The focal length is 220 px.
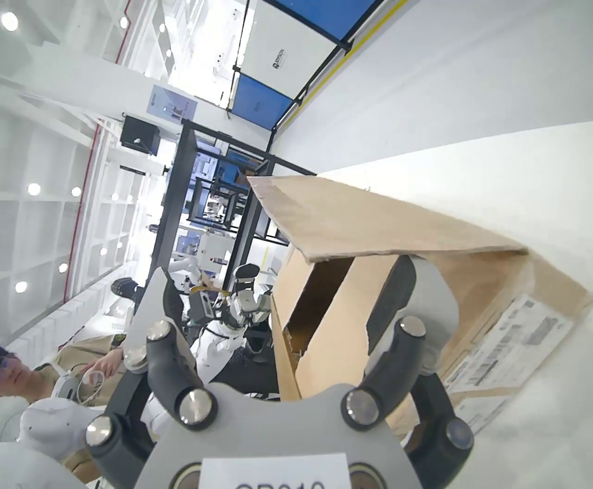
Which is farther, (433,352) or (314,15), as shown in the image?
(314,15)

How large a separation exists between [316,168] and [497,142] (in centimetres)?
221.5

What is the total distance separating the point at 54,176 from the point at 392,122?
5137 mm

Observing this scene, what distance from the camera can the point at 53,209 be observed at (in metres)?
3.672

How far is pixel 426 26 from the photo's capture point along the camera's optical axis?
4.246ft

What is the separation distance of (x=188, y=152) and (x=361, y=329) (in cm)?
97.1

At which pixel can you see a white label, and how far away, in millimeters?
(509, 342), 161 millimeters

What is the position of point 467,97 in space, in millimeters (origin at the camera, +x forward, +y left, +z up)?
(963, -841, 714)

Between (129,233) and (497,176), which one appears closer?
(497,176)

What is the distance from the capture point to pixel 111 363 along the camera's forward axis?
0.767 metres

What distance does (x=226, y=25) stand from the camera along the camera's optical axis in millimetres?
3332

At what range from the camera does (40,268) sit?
11.966 feet

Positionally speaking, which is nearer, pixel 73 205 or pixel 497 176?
pixel 497 176

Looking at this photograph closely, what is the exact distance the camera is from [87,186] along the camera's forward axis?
4.138 m

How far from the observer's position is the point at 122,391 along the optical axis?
7.3cm

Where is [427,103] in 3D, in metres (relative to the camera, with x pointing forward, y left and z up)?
(1.179, -0.780, 0.809)

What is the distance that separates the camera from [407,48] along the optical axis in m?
1.427

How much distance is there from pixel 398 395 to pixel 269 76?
3.944 m
